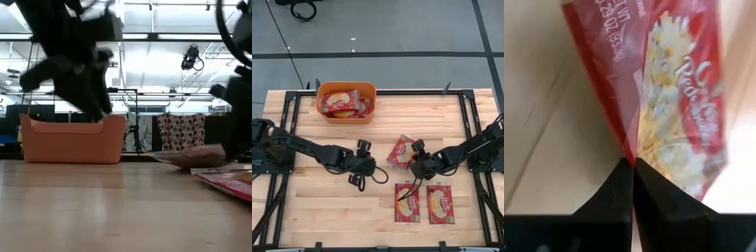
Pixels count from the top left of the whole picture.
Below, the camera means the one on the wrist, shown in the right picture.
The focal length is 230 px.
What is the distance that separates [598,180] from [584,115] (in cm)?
3.7

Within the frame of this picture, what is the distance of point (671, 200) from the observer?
66mm

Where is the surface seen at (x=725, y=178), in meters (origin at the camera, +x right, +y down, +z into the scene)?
(0.091, 0.050, 0.223)

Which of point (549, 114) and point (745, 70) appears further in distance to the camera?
point (745, 70)

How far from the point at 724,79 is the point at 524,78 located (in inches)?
6.44

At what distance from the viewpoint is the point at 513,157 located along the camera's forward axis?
90mm

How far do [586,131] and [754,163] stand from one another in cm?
23.0

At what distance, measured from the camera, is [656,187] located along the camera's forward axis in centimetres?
7.5

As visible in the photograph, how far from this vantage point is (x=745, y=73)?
8.79 inches

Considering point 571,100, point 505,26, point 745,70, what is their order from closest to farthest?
point 505,26
point 571,100
point 745,70

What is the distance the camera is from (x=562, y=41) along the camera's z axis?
0.10 metres

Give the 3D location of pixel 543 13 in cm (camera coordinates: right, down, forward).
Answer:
(-3.6, -4.7, 9.1)

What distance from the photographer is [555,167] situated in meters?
0.10

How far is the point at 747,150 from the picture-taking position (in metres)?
0.25

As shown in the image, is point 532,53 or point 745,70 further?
point 745,70

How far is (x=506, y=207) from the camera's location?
0.09 m

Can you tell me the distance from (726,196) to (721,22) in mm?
159

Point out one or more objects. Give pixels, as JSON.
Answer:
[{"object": "red popcorn bag", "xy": [670, 90]}]
